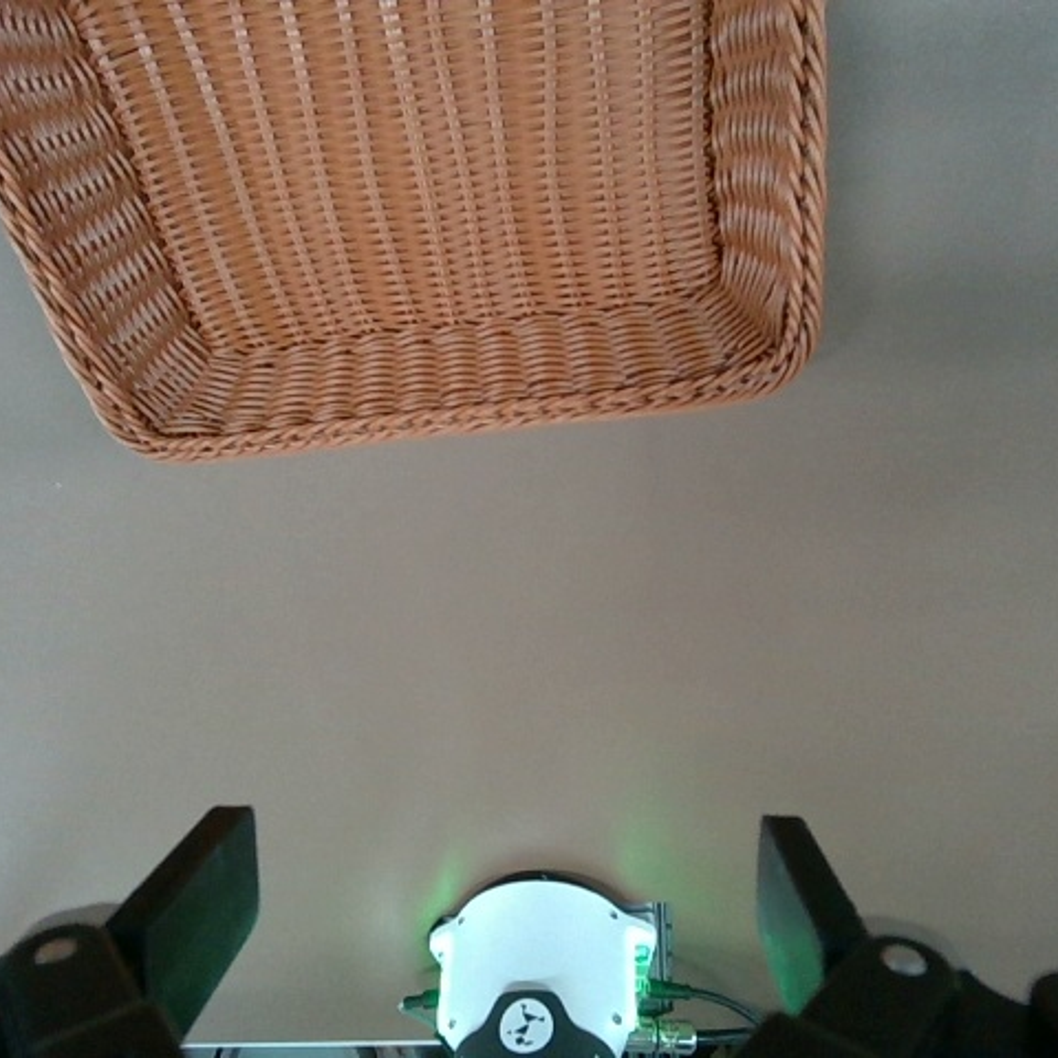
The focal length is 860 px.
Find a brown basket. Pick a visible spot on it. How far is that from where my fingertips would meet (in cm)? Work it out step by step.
Where the fingertips would meet: at (508, 861), depth ≈ 16.4 cm
Brown basket: at (448, 375), depth ≈ 42.3 cm
Forward = object depth - fingertip depth = 42.3 - 16.4 = 25.9 cm
Right of the fingertips ≈ -4.6 cm
Down from the fingertips ≈ -14.3 cm
Straight-line distance = sqrt(forward^2 + right^2 + down^2) = sqrt(25.9^2 + (-4.6)^2 + (-14.3)^2) = 29.9 cm
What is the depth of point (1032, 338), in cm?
44.2
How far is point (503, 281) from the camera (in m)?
0.428
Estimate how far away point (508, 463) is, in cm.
48.8
